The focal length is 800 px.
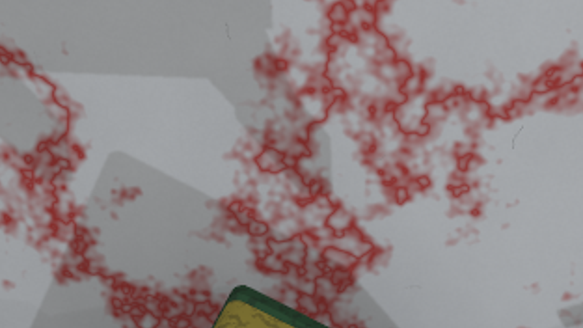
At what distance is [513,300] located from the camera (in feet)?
0.57

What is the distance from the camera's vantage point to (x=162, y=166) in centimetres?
17.3

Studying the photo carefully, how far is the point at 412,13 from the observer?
0.512ft

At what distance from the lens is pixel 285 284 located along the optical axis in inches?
7.04

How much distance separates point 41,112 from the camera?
17.2 centimetres

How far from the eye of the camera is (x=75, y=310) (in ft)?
0.61
